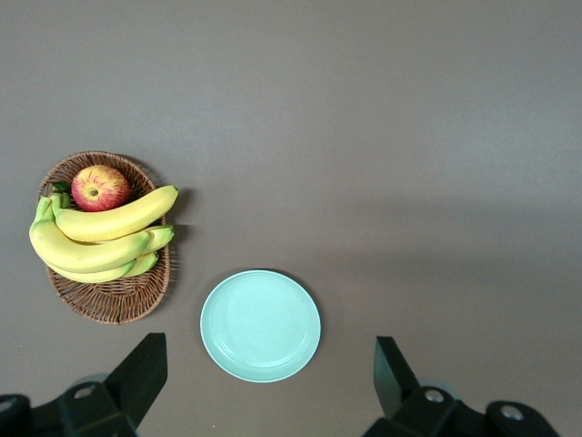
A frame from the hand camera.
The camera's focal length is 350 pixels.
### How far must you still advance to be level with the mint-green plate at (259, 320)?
Roughly 17 in

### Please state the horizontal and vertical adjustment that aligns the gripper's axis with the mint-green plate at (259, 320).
2 in left, then 6 in down

